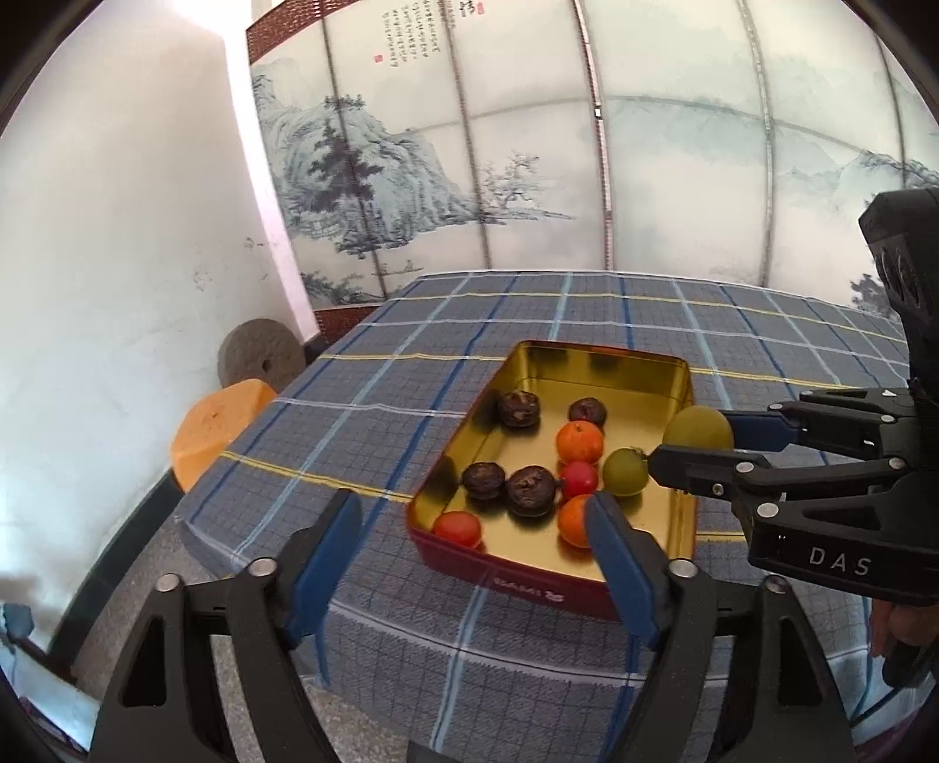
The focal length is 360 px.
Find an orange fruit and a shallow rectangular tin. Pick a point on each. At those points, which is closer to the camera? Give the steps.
Orange fruit: at (578, 441), depth ≈ 26.9 cm
Shallow rectangular tin: at (640, 388), depth ≈ 34.1 cm
Comparison: 26.9 < 34.1
Closer to the camera: orange fruit
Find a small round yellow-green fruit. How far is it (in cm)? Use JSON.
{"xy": [696, 425], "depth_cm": 13.5}
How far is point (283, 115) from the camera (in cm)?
106.1
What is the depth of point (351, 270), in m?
1.507
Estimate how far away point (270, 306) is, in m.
1.570
